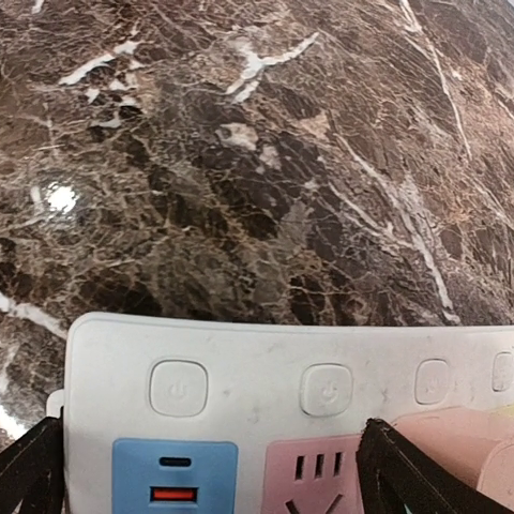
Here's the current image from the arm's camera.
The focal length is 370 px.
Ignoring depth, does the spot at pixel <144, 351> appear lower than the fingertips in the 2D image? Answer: no
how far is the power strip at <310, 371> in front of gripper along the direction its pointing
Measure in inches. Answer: 0.3
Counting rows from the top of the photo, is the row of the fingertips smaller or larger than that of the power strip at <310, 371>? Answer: larger
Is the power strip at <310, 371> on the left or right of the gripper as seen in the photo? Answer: right
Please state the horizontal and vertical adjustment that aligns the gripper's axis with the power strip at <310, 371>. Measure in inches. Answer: 1.0 to the right, 0.8 up
